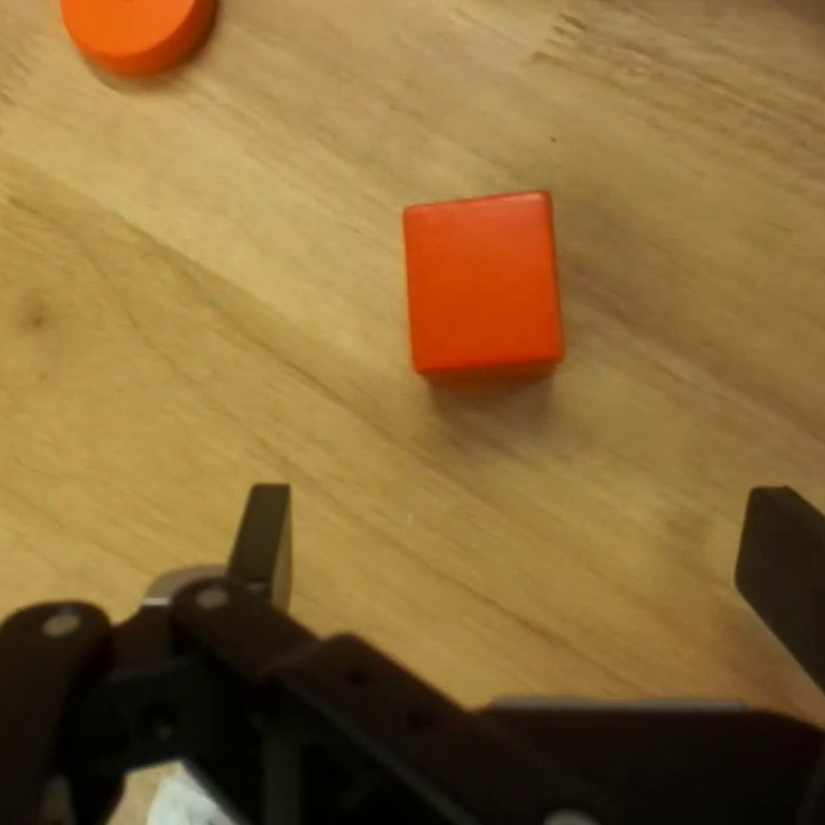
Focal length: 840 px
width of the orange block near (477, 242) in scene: 1.1 inches
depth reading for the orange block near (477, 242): 6.1 inches
